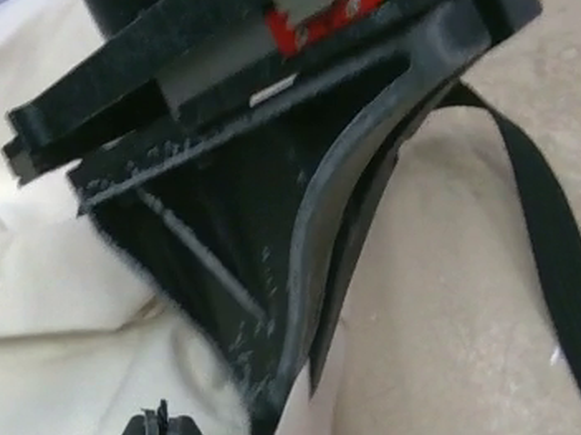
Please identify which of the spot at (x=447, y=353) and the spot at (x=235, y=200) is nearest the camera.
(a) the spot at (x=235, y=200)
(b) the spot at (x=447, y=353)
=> a
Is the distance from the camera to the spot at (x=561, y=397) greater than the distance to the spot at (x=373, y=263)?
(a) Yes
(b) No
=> b
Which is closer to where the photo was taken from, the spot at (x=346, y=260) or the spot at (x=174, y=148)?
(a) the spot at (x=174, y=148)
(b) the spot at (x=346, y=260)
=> a
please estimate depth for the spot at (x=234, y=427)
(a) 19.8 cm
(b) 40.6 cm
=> a
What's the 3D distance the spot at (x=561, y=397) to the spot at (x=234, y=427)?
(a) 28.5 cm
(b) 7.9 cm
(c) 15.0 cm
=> c
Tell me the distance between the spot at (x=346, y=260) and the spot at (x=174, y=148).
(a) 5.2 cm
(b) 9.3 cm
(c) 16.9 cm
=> a
